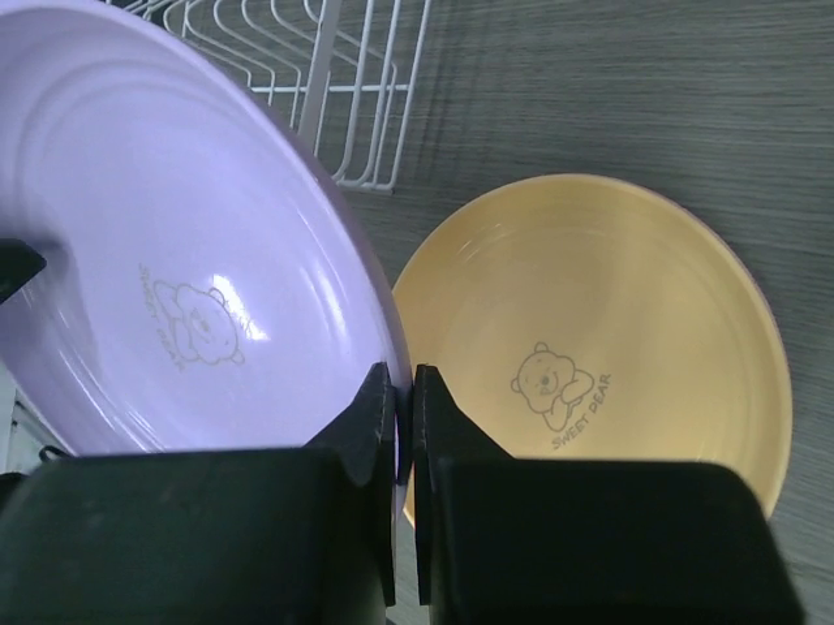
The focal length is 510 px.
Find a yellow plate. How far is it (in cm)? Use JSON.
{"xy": [589, 322], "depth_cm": 24.4}
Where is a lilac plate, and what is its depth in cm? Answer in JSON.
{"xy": [210, 309], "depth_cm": 17.9}
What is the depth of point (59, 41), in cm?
14.2
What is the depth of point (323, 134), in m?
0.384
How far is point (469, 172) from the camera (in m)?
0.314
